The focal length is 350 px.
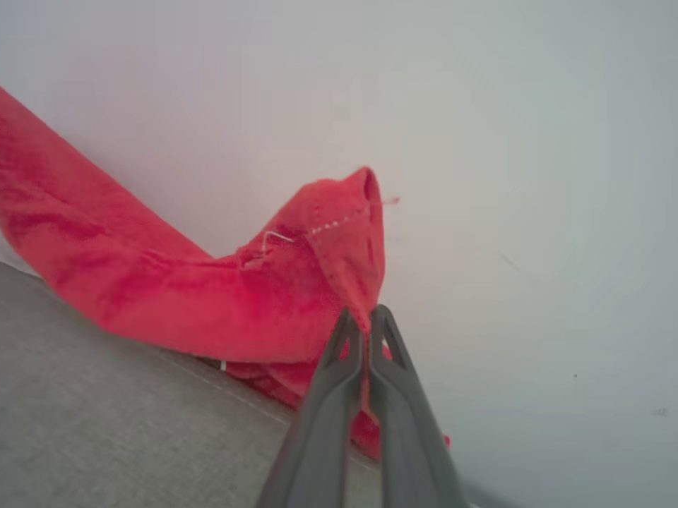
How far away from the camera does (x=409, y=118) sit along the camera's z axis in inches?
8.67

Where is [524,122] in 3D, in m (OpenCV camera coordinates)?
(0.105, -0.075, 0.195)

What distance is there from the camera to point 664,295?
0.20m

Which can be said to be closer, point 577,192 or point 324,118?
point 577,192

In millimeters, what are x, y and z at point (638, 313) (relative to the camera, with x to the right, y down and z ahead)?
(204, 40, 217)

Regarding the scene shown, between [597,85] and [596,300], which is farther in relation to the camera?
[596,300]

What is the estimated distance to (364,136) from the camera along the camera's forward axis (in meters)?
0.24

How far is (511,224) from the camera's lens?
0.736 ft

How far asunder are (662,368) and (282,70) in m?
0.35

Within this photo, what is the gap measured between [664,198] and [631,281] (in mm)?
57

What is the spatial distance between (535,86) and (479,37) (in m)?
0.04

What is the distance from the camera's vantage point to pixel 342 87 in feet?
0.75

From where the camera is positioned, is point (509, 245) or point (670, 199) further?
point (509, 245)

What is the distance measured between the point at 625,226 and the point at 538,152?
0.07 meters

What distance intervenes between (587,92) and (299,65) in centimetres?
16.9

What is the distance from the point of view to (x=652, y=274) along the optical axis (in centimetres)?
20.1

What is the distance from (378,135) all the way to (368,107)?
0.02m

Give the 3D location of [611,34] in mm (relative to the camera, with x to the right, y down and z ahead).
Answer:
(131, -106, 162)

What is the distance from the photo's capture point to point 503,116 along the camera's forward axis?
0.20 m

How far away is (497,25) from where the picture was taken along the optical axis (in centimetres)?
18.0

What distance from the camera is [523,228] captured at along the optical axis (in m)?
0.22
